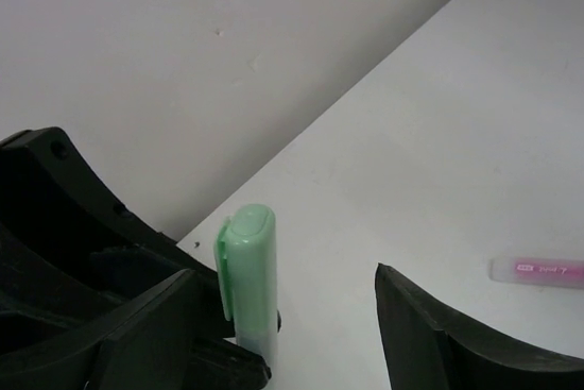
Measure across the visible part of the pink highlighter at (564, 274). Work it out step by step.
Physical size ≈ 2.2 cm
Opposite edges: (564, 286), (565, 260)
Apparent size = √((565 - 564)² + (286 - 260)²) = 26 px
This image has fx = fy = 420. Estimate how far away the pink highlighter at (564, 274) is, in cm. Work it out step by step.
Depth = focal length · physical size / apparent size = 420 · 2.2 / 26 = 35.5 cm
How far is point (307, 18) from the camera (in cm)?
54.3
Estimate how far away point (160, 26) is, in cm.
47.8
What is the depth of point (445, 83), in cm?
51.7
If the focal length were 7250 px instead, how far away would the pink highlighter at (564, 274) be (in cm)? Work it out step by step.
Depth = focal length · physical size / apparent size = 7250 · 2.2 / 26 = 613.5 cm
